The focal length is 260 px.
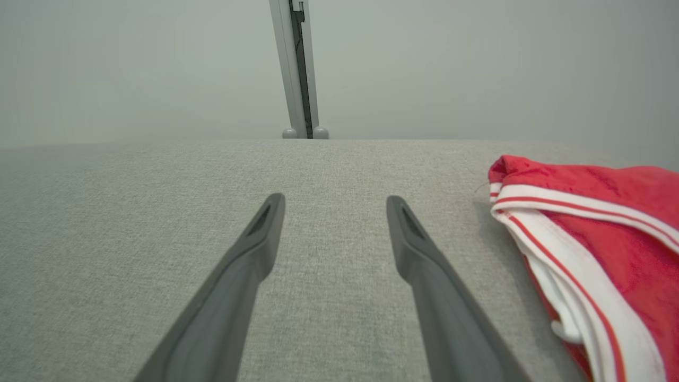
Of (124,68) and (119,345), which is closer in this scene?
(119,345)

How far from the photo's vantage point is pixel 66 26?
524mm

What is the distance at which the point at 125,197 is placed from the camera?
257 mm

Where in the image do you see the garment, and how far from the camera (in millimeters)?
(610,243), 132 millimeters

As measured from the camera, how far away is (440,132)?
2.011 ft

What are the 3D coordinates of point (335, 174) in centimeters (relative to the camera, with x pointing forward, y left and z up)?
(26.6, 0.2, 1.3)

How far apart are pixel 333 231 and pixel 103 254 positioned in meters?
0.182

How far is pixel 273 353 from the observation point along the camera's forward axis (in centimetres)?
13.6

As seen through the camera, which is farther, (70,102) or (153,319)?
(70,102)

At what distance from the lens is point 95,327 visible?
5.93 inches

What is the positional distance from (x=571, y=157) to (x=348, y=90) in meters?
0.426

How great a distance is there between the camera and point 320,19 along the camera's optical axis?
0.513 metres

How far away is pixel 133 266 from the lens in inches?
7.35

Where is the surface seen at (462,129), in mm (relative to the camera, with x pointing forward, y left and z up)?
(599, -289, 136)

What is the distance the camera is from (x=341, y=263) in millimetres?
178

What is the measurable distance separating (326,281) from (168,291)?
0.104 meters

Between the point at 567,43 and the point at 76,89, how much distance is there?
1.085m

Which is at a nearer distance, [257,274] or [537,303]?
[257,274]
